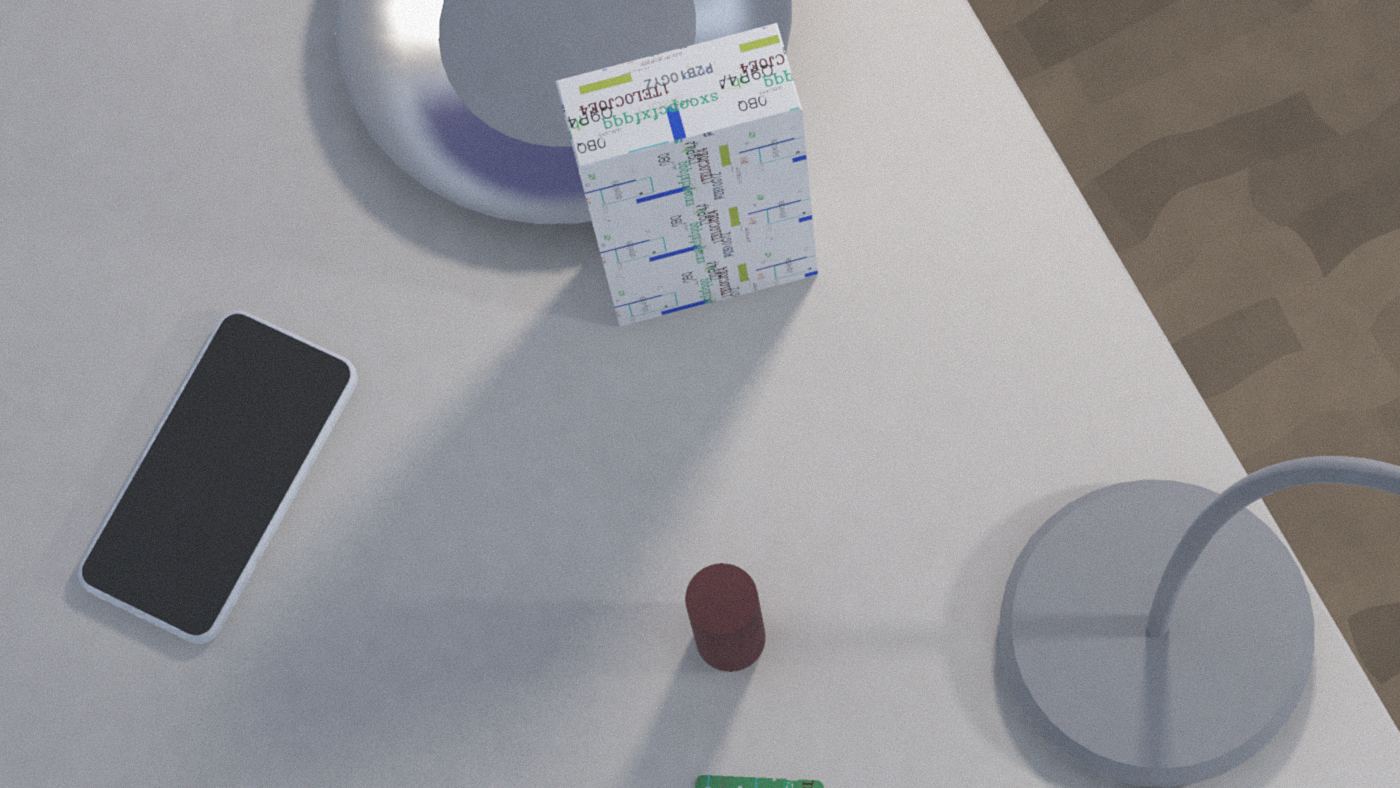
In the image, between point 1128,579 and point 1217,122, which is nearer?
point 1128,579

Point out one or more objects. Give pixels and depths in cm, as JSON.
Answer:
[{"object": "box", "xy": [694, 173], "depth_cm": 136.5}]

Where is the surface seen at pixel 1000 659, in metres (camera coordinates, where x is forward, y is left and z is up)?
(1.442, -0.127, -0.112)

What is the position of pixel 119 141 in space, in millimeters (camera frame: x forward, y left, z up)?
(1547, 262, 114)

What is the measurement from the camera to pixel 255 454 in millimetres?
1485

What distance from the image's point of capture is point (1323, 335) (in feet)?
7.467

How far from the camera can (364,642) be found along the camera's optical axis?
1.463 meters

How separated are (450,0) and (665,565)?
28.5cm

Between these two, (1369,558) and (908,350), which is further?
(1369,558)

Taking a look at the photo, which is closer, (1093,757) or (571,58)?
(1093,757)

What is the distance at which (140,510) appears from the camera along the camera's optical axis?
1481 millimetres

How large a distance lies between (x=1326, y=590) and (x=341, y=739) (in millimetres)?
951

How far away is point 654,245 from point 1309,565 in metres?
0.919

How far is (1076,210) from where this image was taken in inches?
59.27

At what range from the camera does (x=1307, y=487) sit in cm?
224.3

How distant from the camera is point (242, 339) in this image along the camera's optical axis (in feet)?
4.932

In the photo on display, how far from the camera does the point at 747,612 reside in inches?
54.79

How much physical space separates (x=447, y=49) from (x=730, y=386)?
0.207m
